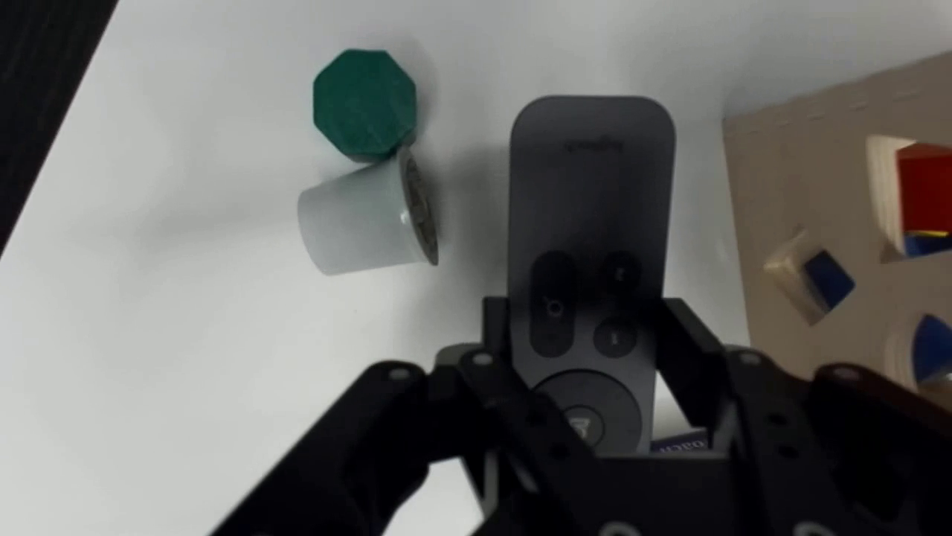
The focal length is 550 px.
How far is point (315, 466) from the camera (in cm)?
9.1
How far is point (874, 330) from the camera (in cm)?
19.4
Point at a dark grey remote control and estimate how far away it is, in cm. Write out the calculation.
Position in the image: (593, 142)
Edges: (508, 268), (662, 280)
Span in the image = sqrt((662 - 508)**2 + (280 - 268)**2) = 154 px
Actual span ~ 4.6 cm
Depth = focal length * actual span / span in the image = 550 * 4.6 / 154 = 16.4 cm
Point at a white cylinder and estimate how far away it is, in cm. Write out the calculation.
Position in the image: (365, 218)
Edges: (304, 240), (428, 203)
Span in the image = sqrt((428 - 304)**2 + (240 - 203)**2) = 129 px
Actual span ~ 5.5 cm
Depth = focal length * actual span / span in the image = 550 * 5.5 / 129 = 23.4 cm
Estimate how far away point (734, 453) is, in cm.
9.6
